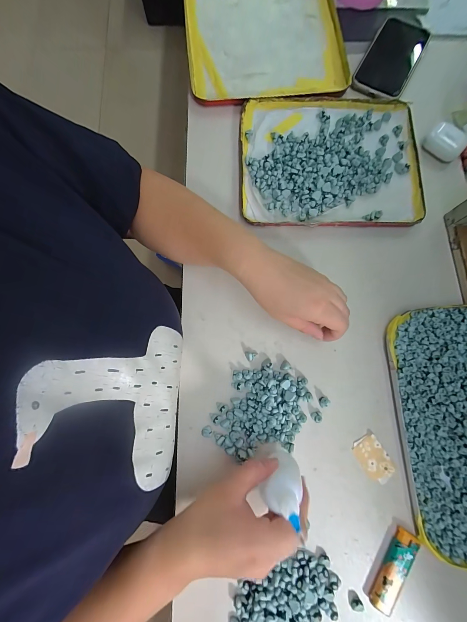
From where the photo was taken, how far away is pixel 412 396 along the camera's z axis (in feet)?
1.004

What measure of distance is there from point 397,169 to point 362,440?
37.1 cm

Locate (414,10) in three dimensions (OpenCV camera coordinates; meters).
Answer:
(0.316, -0.525, 0.459)

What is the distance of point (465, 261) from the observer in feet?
1.116

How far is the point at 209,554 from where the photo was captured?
0.686 ft

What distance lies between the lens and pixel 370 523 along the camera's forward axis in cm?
29.1

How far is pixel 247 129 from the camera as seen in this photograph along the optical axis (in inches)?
15.06

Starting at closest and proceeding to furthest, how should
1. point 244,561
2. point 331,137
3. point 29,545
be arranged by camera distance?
point 29,545 < point 244,561 < point 331,137

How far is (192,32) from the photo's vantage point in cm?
44.4

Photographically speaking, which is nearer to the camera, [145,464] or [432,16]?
[145,464]

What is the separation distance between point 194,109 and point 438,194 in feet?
1.270

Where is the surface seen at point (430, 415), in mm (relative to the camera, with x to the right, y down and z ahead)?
(226, 120, 302)

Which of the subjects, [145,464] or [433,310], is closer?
[145,464]

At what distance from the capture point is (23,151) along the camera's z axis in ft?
0.583

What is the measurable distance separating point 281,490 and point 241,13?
2.287 ft

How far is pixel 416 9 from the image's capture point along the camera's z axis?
45.6cm

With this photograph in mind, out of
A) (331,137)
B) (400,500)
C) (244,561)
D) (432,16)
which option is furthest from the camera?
(432,16)

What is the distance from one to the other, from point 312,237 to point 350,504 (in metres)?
0.324

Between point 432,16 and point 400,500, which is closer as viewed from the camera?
point 400,500

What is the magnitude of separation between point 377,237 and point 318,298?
181 millimetres

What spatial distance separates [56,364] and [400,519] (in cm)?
37.9

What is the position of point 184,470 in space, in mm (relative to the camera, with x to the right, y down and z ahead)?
(-56, 183, 300)

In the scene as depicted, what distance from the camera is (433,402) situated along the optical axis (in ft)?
0.996
